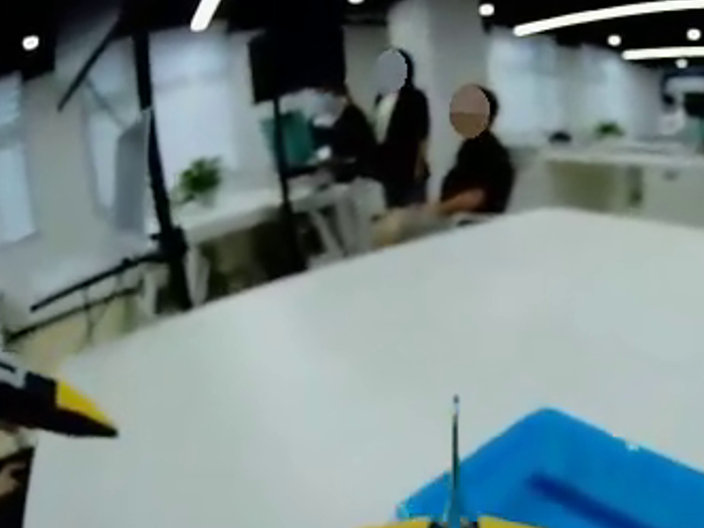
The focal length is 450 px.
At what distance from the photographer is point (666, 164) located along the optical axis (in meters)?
1.876

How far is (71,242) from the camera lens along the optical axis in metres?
3.710

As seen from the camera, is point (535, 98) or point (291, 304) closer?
point (291, 304)

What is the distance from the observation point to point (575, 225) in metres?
0.862

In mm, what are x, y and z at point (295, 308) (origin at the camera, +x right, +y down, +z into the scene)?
(-85, 65, 667)

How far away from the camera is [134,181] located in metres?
0.811

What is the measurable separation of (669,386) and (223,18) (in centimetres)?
455.1

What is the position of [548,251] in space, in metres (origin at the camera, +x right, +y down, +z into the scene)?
(0.334, -0.025, 0.718)

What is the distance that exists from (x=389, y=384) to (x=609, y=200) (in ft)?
8.997

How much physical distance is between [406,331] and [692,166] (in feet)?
6.876

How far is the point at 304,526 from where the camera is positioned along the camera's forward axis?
263 mm

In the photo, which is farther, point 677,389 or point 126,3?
point 126,3

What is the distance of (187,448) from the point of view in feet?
1.218

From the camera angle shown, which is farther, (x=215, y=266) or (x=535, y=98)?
(x=535, y=98)

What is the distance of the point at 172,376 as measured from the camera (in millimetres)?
521

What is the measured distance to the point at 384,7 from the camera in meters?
3.856

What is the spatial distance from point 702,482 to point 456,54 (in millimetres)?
3927
